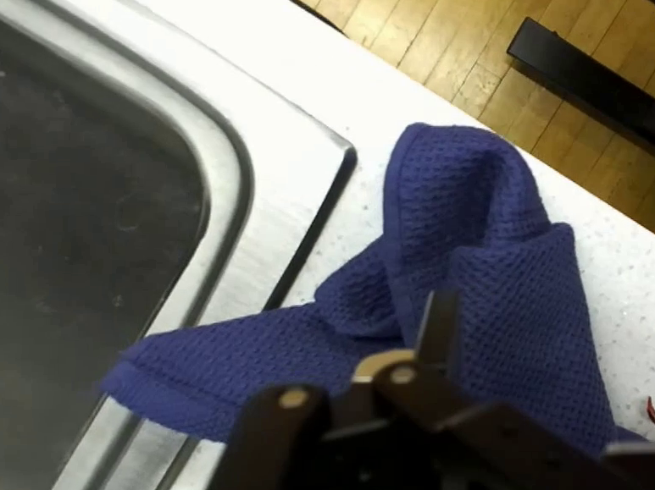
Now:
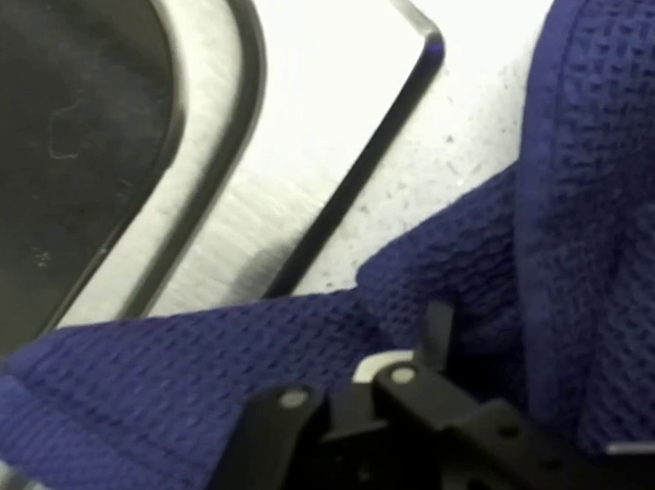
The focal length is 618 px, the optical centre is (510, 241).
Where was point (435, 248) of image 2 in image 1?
[355, 274]
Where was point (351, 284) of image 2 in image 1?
[313, 299]
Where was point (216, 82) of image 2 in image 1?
[226, 186]
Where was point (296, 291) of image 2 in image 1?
[283, 305]
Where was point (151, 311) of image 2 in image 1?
[199, 322]
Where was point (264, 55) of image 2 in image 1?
[252, 167]
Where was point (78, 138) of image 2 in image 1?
[136, 215]
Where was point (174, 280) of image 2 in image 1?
[210, 304]
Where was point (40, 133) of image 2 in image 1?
[110, 214]
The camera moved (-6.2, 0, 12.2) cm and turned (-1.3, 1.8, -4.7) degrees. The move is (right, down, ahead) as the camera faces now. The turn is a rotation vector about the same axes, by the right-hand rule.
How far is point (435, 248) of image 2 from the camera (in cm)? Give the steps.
Match in image 1: (355, 274)
Lens distortion: small
Without the rotation = (355, 274) rotated by (1.3, -1.8, 4.7) degrees = (333, 246)
Parallax in x = 333 - 435 = -102 px
Pixels from centre = 333 - 510 = -177 px
Depth = (focal length * move right - pixels from centre * move ahead) / parallax = (618 * (-6.2) - (-177) * 12.2) / (-102) = (-3831.6 - (-2159.4)) / (-102) = -1672.2 / (-102) = 16.4 cm
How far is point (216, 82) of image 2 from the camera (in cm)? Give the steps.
Match in image 1: (226, 186)
Lens distortion: small
Without the rotation = (226, 186) rotated by (1.3, -1.8, 4.7) degrees = (208, 147)
Parallax in y = 147 - 82 = 65 px
Pixels from centre = 147 - 241 = -94 px
Depth = (focal length * move down - pixels from centre * move ahead) / parallax = (618 * 0 - (-94) * 12.2) / 65 = (0 - (-1146.8)) / 65 = 1146.8 / 65 = 17.6 cm
